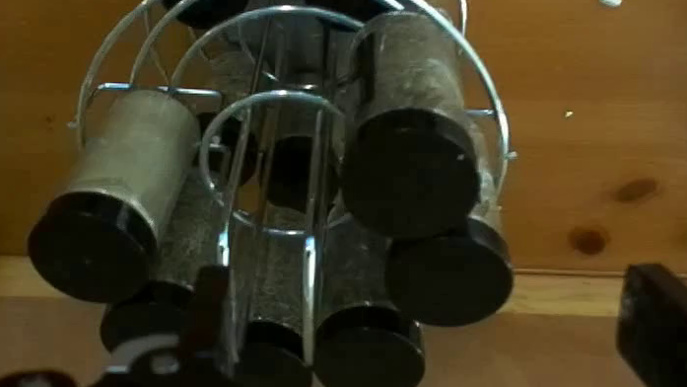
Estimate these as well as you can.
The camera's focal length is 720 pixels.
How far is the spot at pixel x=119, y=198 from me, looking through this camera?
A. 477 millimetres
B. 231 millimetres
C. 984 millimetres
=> B
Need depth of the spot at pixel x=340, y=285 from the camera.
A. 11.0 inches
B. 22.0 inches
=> A
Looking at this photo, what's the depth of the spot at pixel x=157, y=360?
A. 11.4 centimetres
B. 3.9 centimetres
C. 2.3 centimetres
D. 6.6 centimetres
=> A
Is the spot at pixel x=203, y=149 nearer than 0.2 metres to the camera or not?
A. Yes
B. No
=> B
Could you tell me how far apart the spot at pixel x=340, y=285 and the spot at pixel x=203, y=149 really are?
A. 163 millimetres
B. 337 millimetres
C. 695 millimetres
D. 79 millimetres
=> D
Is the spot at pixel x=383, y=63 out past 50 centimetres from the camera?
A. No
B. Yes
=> A
